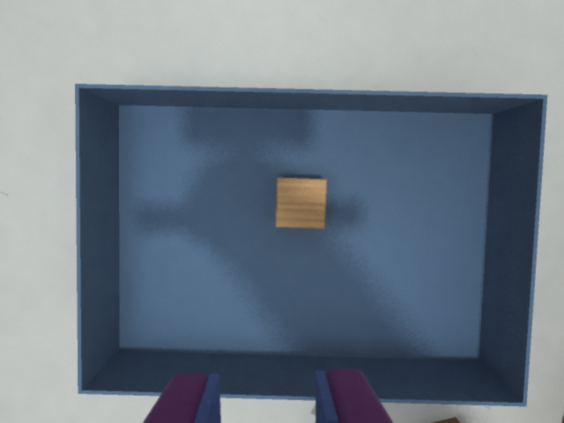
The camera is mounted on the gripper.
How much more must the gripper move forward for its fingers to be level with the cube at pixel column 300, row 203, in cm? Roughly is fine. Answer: About 17 centimetres
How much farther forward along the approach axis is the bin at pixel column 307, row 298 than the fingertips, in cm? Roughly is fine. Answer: About 20 centimetres
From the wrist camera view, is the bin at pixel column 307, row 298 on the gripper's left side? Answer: Nope
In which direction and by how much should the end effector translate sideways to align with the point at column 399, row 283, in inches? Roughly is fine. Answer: 3 inches to the right
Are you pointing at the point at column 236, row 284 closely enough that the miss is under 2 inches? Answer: Yep
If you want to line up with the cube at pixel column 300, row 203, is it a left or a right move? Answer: Right
